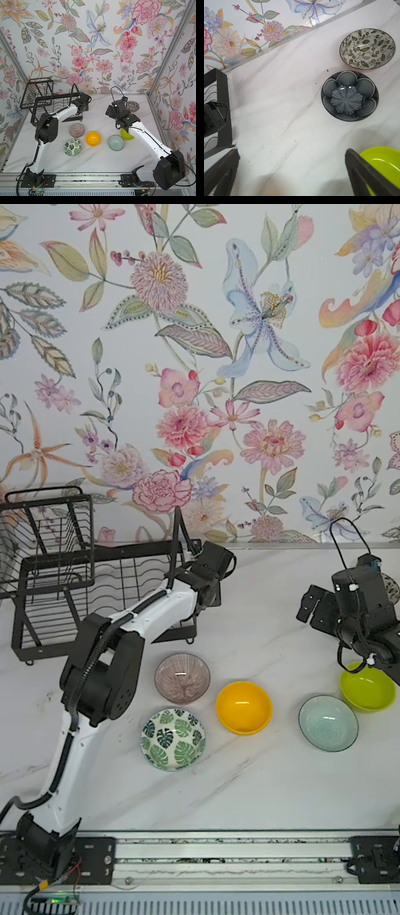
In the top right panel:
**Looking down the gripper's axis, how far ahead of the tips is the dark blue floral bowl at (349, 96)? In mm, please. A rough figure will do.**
about 189 mm

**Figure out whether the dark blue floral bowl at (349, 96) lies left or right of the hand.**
right

